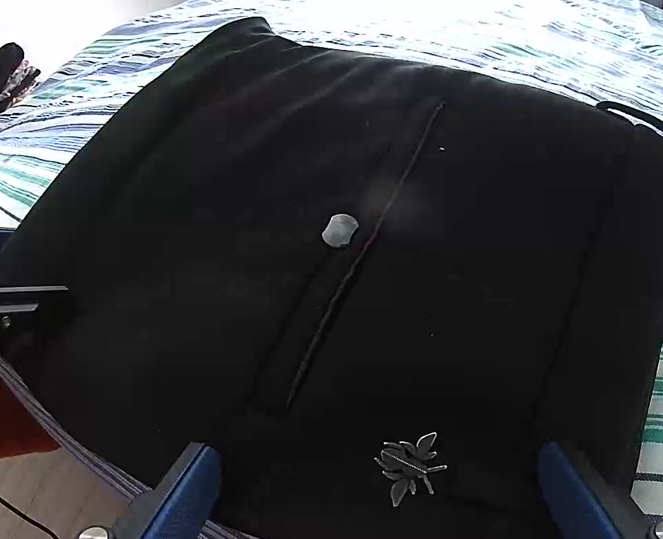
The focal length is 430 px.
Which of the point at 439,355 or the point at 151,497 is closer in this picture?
the point at 151,497

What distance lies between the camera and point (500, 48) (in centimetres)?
41.5

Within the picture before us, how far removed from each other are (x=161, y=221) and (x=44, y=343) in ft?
0.25

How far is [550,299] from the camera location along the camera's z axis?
10.9 centimetres

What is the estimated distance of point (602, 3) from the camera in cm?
91.0

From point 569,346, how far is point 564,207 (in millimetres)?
44

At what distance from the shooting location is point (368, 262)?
0.424ft

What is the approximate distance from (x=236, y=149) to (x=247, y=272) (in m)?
0.07

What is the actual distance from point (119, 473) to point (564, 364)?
0.506ft

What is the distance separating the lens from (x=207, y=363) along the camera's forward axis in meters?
0.13

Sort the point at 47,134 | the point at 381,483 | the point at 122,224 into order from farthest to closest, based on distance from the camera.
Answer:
the point at 47,134, the point at 122,224, the point at 381,483

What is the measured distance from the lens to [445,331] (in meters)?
0.11

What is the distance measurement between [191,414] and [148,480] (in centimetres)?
2.8

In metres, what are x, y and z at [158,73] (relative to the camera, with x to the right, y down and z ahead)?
(-0.217, -0.248, 0.460)

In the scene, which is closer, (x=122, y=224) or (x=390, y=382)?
(x=390, y=382)

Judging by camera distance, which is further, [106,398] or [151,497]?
[106,398]

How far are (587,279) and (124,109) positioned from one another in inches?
10.48

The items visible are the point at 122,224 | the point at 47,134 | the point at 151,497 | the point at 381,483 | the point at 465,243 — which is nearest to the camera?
the point at 151,497

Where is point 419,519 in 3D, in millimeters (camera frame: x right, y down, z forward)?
(22, 65, 95)

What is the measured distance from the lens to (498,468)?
0.10 meters

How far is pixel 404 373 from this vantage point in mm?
112

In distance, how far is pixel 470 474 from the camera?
0.322ft

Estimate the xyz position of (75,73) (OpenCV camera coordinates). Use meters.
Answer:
(-0.470, -0.370, 0.615)
